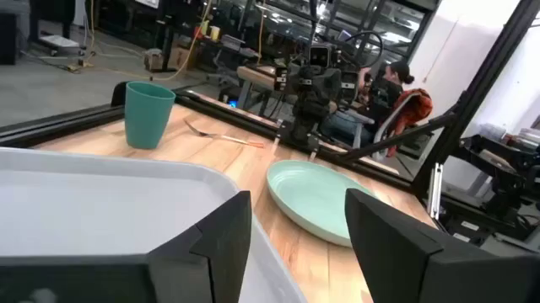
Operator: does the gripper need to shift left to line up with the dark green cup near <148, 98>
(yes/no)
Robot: Yes.
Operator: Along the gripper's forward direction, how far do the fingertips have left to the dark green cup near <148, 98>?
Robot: 34.4 cm.
